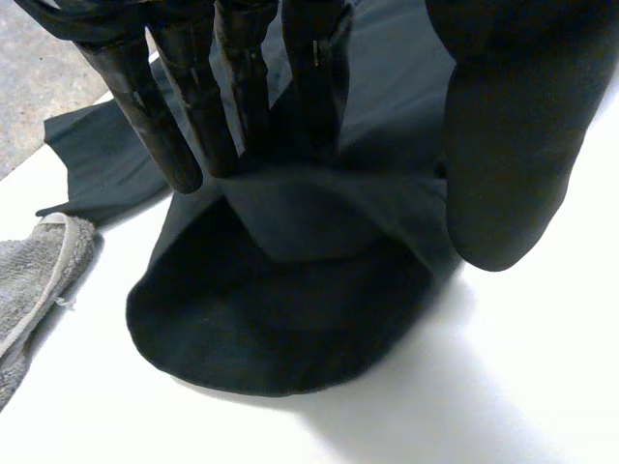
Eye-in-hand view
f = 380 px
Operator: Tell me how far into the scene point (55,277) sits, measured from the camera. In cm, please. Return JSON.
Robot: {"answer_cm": 24.6}
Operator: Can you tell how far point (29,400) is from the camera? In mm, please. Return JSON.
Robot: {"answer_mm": 213}
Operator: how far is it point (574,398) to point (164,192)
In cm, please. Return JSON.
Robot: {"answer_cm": 27.6}
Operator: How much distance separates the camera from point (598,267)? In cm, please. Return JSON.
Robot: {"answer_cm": 15.5}
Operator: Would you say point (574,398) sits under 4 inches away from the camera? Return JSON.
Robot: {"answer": false}
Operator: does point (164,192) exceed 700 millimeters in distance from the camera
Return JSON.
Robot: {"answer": false}
